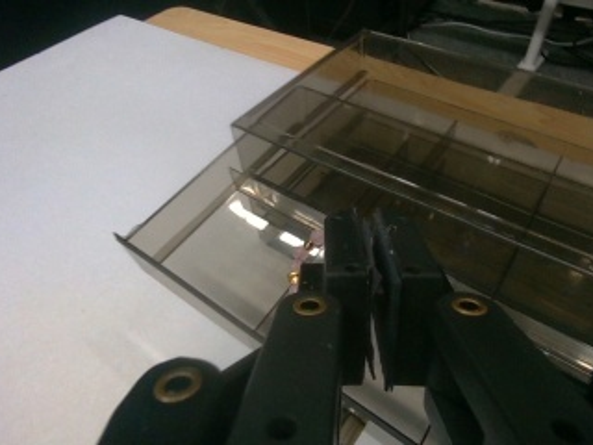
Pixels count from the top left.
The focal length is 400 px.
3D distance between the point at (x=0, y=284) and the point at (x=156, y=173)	136 millimeters
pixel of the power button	Not in this picture
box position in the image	(x=506, y=186)
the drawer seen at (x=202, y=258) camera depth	292 millimeters
